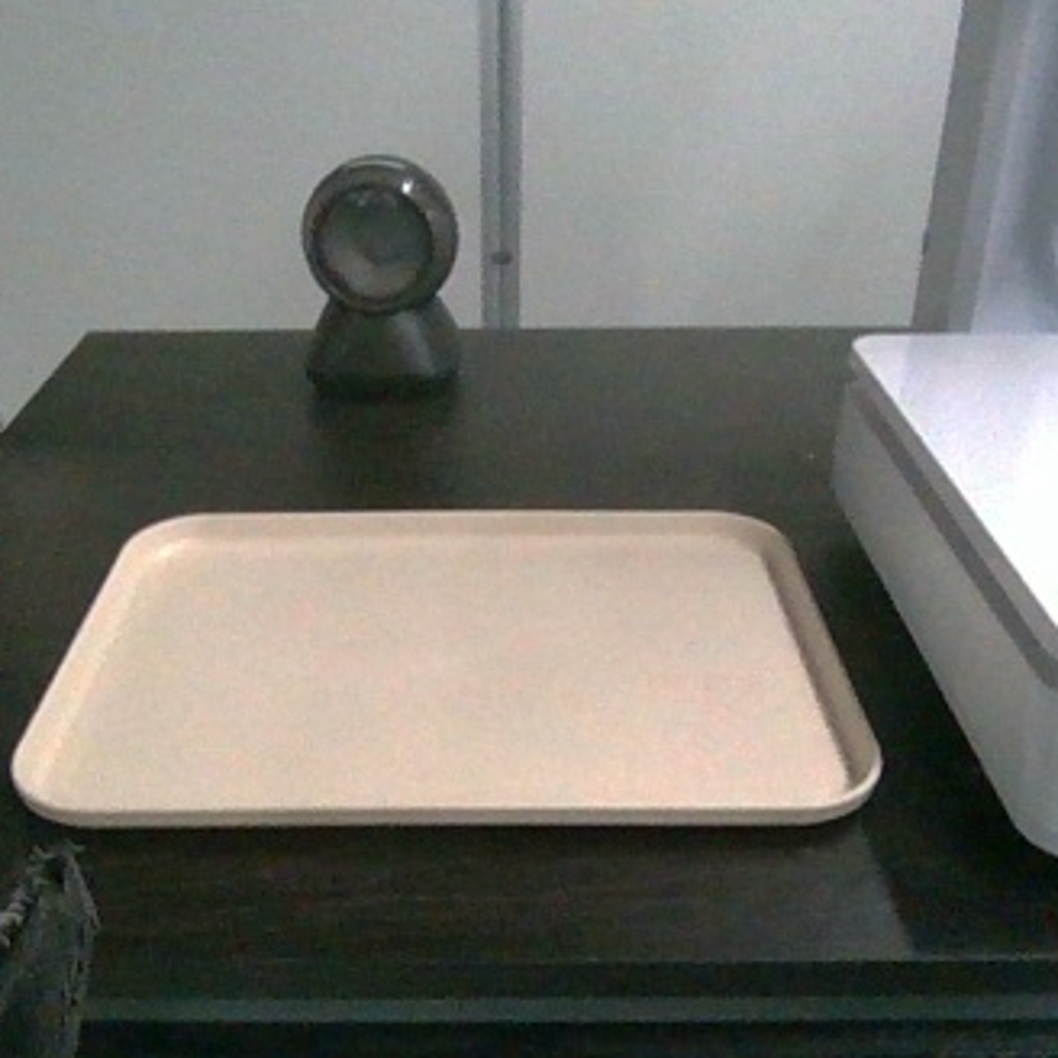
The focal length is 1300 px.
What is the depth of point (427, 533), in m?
0.63
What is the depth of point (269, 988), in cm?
39.3
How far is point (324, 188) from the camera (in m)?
0.76
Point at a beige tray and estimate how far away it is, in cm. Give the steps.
Position in the image: (285, 666)
Edges: (59, 669), (843, 669)
Apparent span = 843 - 59 = 784 px
True span ≈ 30.7 cm
Depth = focal length * true span / apparent span = 1300 * 30.7 / 784 = 50.9 cm
